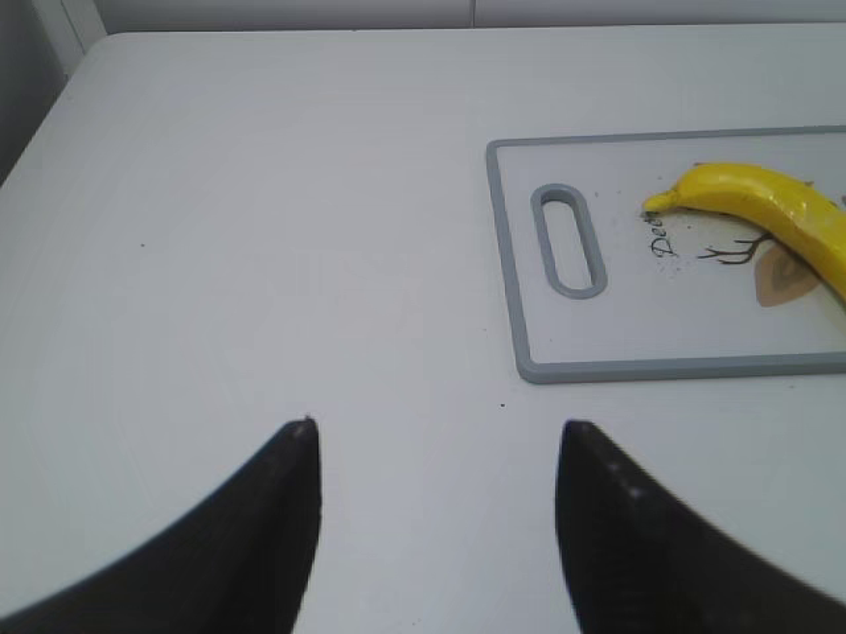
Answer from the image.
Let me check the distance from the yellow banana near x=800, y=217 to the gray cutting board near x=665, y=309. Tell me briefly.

roughly 10.9 centimetres

